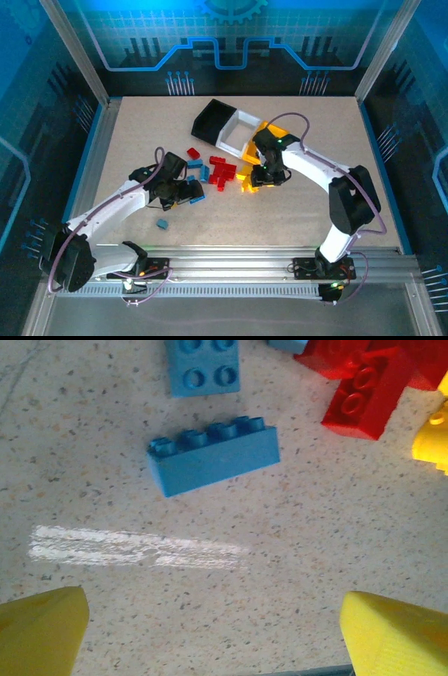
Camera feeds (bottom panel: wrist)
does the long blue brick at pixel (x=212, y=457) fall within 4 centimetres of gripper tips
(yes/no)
no
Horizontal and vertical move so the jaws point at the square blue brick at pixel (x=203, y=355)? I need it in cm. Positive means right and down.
(-1, -7)
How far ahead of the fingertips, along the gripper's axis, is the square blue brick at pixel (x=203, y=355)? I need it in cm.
8
